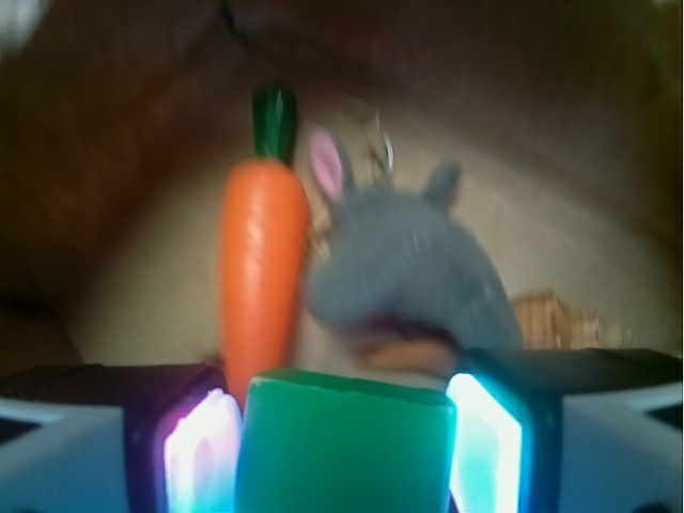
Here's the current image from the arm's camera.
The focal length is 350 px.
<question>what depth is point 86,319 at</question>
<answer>approximately 14.8 cm</answer>
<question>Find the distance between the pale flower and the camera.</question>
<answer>I can't see the pale flower here.</answer>
